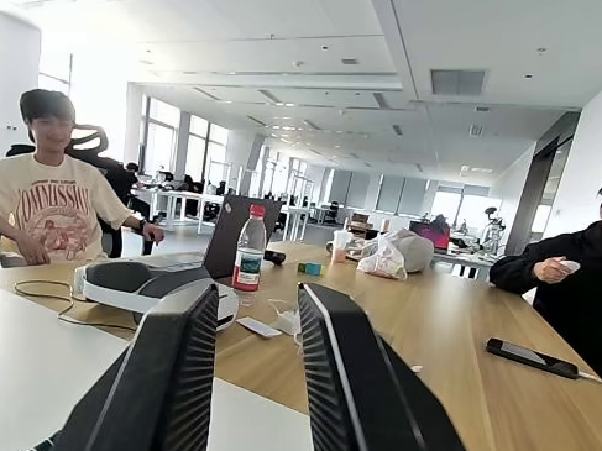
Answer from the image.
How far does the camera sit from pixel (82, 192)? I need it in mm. 1295 mm
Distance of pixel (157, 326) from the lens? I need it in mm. 67 mm
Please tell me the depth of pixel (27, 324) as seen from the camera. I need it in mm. 520 mm
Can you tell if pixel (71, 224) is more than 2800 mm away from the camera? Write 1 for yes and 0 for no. 0
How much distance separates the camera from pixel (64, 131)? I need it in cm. 122.9 cm
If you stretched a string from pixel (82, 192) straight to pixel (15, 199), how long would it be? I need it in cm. 20.4 cm
